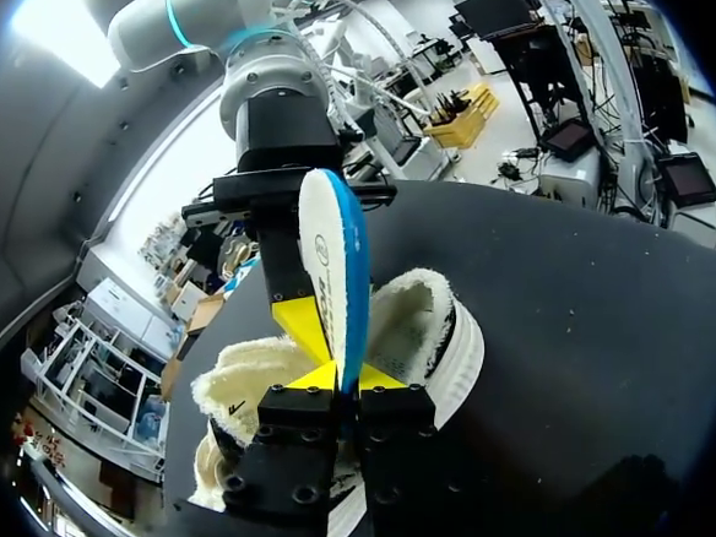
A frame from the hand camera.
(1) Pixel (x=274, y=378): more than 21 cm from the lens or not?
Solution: no
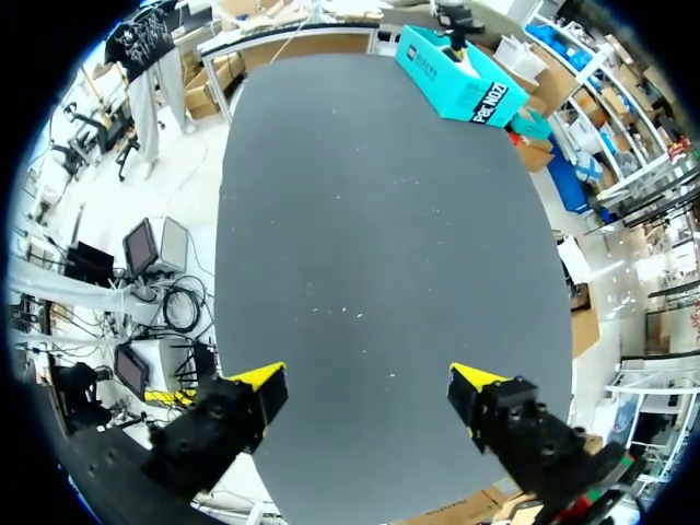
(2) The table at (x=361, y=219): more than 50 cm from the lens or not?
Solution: no
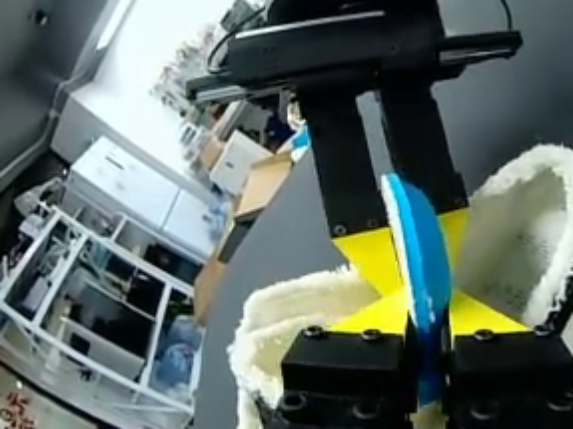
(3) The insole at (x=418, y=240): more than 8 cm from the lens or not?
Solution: yes
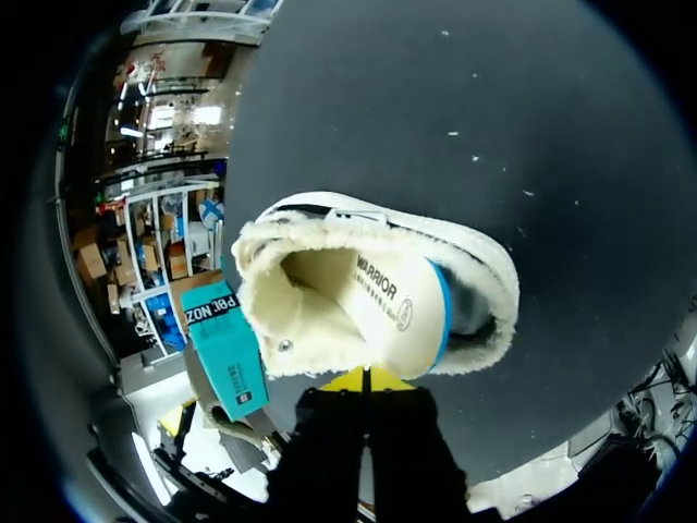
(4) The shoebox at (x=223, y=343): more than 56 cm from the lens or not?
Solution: no
